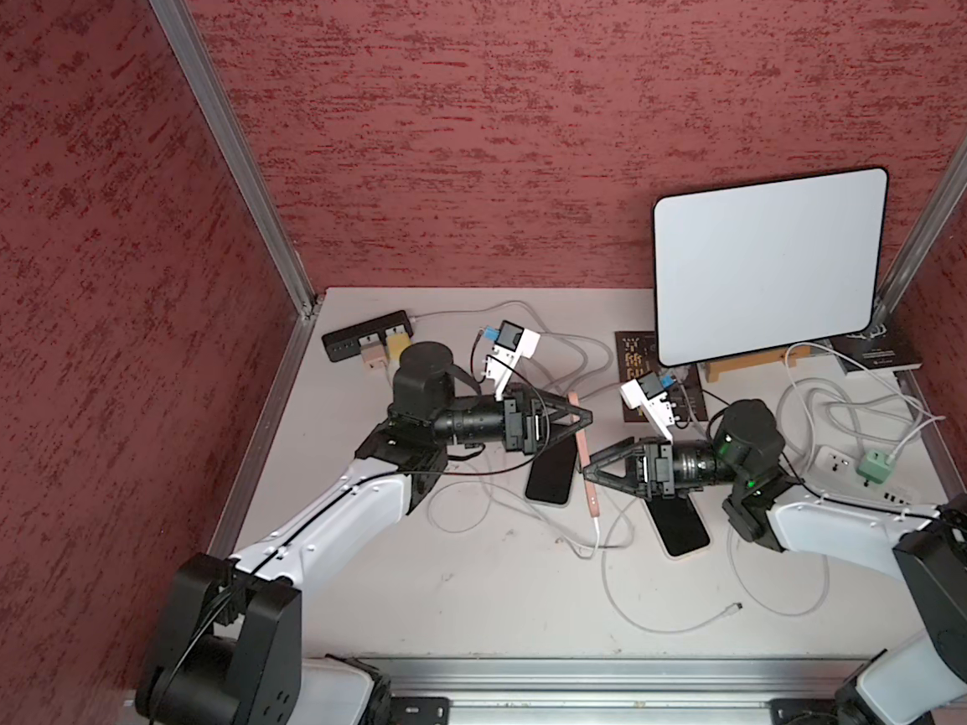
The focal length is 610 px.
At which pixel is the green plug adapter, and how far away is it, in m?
(875, 466), 0.922 m
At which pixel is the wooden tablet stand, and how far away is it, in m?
(713, 370), 1.074 m
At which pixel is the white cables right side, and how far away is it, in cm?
(824, 385), 111.2 cm
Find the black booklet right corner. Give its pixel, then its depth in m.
(881, 349), 1.142 m
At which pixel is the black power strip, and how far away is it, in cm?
(343, 344), 111.5 cm
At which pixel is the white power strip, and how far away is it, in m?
(829, 467), 0.966 m
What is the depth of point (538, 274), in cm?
122.8
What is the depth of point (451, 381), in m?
0.662
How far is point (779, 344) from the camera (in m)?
1.083
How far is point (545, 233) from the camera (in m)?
1.148
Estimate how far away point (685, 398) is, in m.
1.051
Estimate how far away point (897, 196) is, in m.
1.081
